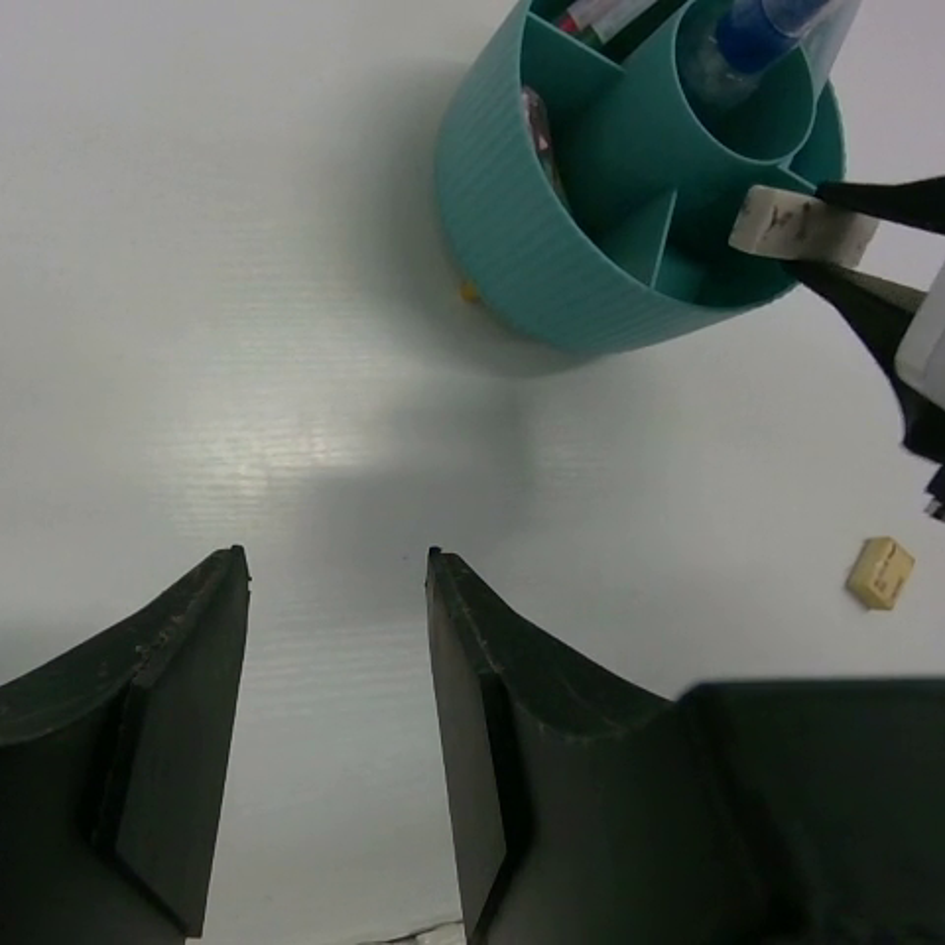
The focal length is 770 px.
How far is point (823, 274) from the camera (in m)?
0.25
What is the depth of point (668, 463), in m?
0.37
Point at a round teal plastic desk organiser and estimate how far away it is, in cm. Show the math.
Pixel: (627, 266)
Endpoints: (557, 345), (676, 72)
Size in pixels = √((676 − 557)² + (345 − 72)²) = 298 px
True size ≈ 10.7 cm
Distance = focal length × true size ÷ size in pixels = 770 × 10.7 ÷ 298 = 27.6 cm
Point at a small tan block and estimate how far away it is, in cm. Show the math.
Pixel: (884, 566)
Endpoints: (864, 604), (895, 542)
Size in pixels = √((895 − 864)² + (604 − 542)²) = 69 px
True size ≈ 3.7 cm
Distance = focal length × true size ÷ size in pixels = 770 × 3.7 ÷ 69 = 41.3 cm
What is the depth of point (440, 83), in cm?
35.5
